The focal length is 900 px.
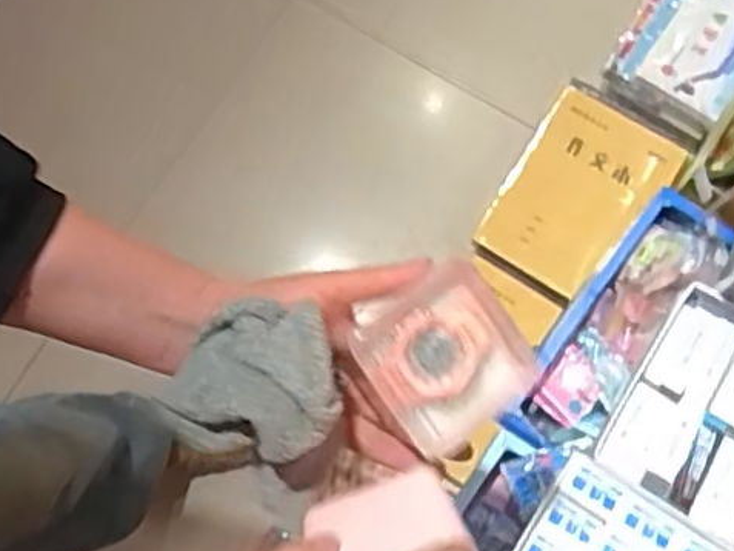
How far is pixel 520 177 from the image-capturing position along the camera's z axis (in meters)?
1.169

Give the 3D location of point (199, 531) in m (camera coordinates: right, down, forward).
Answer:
(-0.222, 0.337, 1.210)

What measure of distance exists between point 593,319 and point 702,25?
1.887 feet

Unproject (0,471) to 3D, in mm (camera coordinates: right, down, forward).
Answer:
(-301, 160, 749)

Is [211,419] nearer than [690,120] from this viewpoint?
Yes

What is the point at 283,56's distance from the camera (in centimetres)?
140.9

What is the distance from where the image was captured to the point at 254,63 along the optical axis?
142.5 cm

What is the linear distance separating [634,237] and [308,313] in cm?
47.1

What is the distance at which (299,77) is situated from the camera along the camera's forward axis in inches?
55.82

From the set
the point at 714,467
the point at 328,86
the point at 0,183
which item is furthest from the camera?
the point at 328,86

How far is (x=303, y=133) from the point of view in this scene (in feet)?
4.711

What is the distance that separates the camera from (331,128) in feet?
4.680

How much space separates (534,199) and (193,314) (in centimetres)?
78.6

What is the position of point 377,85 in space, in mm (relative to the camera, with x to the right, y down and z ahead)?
(16, -298, 1385)

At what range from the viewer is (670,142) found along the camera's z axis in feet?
3.809

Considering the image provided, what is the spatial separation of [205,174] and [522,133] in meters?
0.519

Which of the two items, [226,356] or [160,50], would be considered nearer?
[226,356]

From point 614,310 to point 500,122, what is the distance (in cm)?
56.6

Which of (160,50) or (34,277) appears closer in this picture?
(34,277)

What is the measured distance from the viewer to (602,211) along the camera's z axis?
45.79 inches

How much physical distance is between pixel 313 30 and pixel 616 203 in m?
0.548

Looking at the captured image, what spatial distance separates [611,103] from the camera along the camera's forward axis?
47.63 inches

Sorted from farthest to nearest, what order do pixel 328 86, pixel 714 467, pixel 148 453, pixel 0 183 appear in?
pixel 328 86 > pixel 148 453 > pixel 714 467 > pixel 0 183
